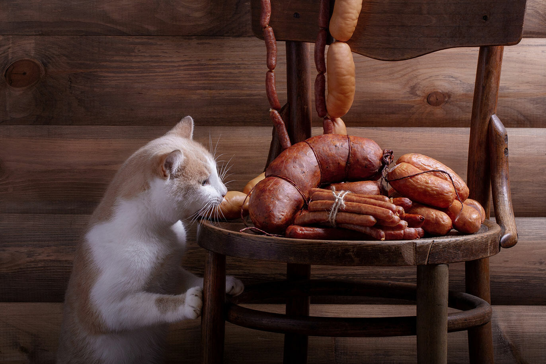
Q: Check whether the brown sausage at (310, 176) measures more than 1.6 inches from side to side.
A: yes
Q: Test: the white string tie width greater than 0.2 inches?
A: yes
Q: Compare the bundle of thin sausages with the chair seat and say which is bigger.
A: the chair seat
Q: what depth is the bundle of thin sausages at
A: 30 inches
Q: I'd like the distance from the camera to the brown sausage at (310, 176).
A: 34 inches
